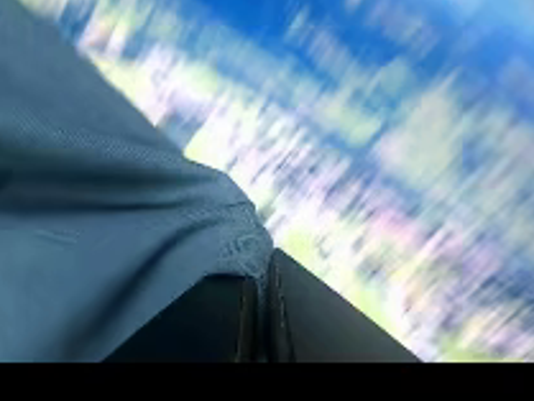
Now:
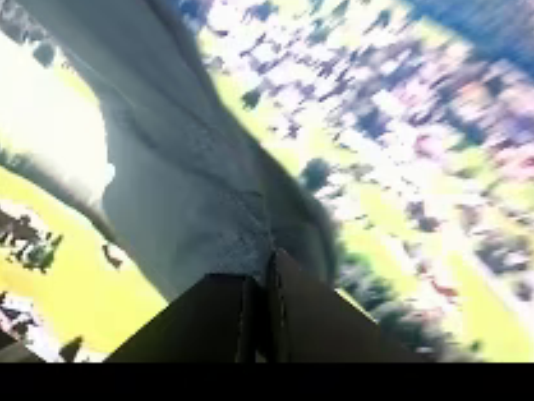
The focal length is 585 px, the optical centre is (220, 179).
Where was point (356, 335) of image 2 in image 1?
on the gripper
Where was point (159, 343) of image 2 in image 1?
on the gripper
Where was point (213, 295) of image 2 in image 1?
on the gripper
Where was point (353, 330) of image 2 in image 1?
on the gripper
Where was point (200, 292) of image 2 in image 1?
on the gripper
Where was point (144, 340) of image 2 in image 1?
on the gripper
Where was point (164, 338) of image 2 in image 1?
on the gripper
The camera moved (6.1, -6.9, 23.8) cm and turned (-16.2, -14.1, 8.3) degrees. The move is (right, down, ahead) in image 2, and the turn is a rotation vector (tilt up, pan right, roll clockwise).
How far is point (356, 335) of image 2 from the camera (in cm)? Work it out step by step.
Same point in image 1: it moves with the camera, so can't triangulate
Depth ≈ 11.1 cm
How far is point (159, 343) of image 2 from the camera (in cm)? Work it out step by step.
Same point in image 1: it moves with the camera, so can't triangulate
Depth ≈ 10.8 cm
